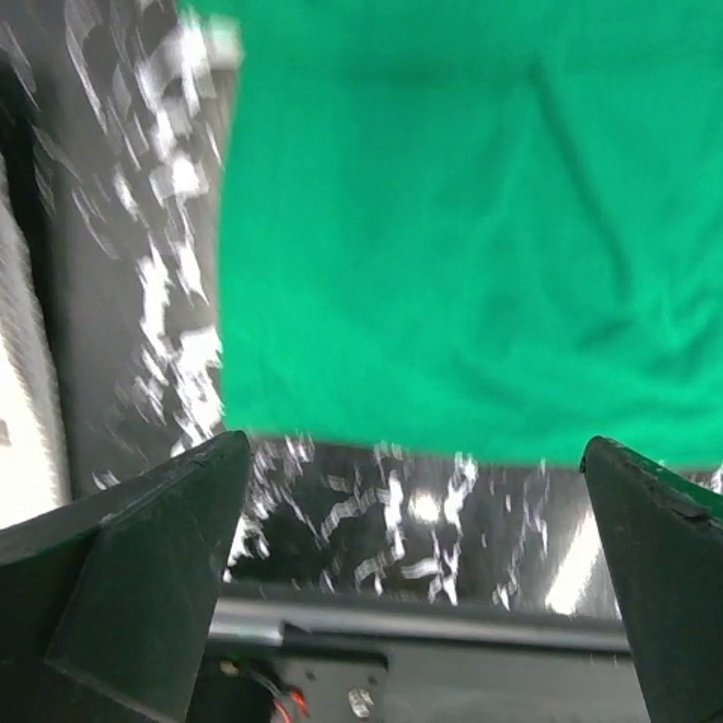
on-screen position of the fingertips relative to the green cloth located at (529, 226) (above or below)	Below.
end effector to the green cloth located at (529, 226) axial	12.8 centimetres.
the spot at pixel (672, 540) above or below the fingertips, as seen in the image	Below.
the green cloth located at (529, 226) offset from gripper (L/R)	Right: 4.6 centimetres.
